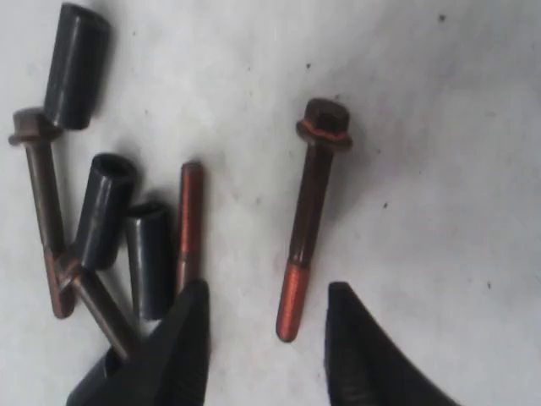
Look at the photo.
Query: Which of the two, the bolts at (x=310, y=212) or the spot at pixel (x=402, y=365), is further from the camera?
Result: bolts at (x=310, y=212)
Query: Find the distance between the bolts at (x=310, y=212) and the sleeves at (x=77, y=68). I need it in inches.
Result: 3.6
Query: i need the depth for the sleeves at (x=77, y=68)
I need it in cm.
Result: 14.2
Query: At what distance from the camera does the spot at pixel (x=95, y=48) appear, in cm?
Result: 14.1
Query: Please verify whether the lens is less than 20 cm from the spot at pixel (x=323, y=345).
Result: Yes
